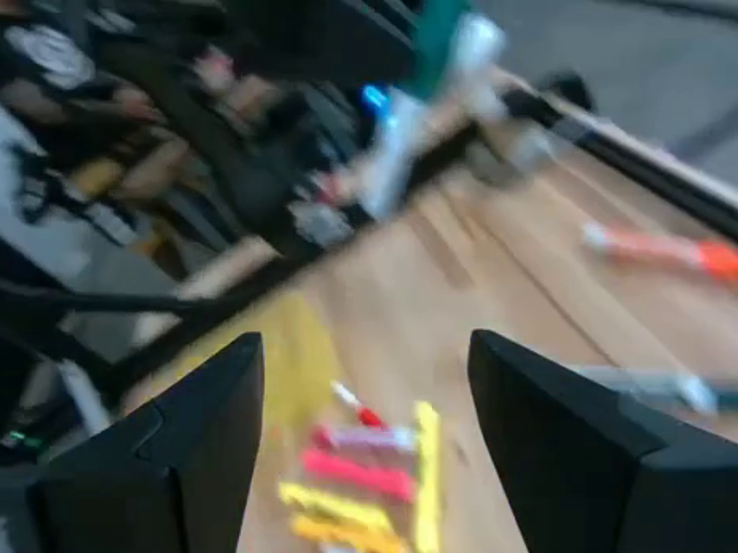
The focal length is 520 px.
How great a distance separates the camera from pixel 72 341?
0.72 metres

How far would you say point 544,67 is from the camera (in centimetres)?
241.9

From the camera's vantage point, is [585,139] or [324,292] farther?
[324,292]

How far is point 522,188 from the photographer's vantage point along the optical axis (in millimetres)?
620

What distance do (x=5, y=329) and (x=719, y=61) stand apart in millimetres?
2199

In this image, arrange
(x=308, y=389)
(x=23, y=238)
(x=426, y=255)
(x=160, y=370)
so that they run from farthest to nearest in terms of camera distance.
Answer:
(x=23, y=238) → (x=160, y=370) → (x=426, y=255) → (x=308, y=389)

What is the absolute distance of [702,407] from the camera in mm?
368

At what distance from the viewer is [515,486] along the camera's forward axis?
90 millimetres

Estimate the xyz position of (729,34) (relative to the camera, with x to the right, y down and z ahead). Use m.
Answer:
(1.258, -0.850, 1.903)

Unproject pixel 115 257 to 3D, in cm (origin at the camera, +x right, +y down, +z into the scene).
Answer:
(-183.0, -13.8, 359.2)

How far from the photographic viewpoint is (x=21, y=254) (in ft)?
10.95

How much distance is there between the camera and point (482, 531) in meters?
0.39

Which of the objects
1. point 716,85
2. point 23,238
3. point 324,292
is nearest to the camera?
point 324,292

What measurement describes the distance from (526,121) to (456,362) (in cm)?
34.6

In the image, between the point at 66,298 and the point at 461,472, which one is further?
the point at 66,298

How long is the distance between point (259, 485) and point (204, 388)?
1.653ft

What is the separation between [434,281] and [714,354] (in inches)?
10.75

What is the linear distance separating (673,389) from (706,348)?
48 millimetres

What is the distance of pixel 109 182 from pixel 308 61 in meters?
1.82

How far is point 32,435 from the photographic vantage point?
0.83m

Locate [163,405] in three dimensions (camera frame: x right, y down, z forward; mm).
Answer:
(-29, 18, 72)

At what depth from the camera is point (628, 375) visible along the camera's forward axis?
0.41 m

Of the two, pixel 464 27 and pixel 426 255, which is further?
pixel 426 255
